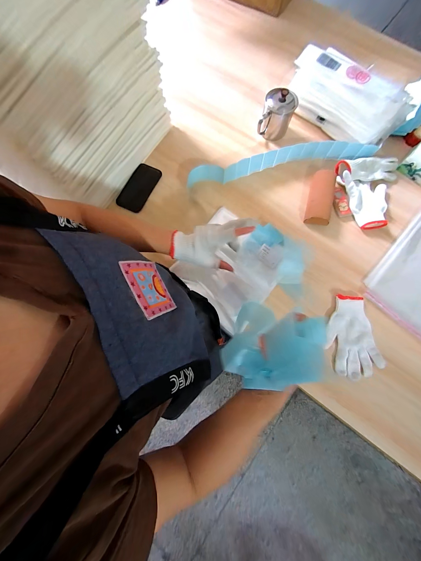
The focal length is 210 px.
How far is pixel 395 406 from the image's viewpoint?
1.614ft

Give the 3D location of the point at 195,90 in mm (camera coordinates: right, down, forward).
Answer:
(-49, -636, 702)

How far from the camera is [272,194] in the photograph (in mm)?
618

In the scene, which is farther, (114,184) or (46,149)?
(114,184)

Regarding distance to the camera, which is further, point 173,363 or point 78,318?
point 173,363

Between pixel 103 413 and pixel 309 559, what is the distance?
1461 mm

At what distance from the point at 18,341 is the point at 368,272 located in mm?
697

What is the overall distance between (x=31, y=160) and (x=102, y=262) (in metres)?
0.30

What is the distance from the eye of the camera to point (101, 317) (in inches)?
8.27

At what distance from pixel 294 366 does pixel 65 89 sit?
0.56 metres

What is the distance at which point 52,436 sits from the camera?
15.2 cm

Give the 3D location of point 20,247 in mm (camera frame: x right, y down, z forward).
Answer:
(-170, -30, 188)

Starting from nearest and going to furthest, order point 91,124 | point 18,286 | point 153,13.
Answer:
1. point 18,286
2. point 91,124
3. point 153,13

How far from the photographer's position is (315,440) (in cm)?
121.8

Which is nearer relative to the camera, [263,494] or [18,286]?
[18,286]

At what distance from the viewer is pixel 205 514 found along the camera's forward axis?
3.658ft

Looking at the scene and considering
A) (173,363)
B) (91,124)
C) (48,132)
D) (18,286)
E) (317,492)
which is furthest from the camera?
(317,492)

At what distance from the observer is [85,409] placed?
0.569ft

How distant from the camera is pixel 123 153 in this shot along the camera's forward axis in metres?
0.54

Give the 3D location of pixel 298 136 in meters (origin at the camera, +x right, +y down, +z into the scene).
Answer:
(0.284, -0.465, 0.676)

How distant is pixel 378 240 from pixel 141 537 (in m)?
0.74

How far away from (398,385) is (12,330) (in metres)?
0.72

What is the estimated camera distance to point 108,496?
0.18 meters
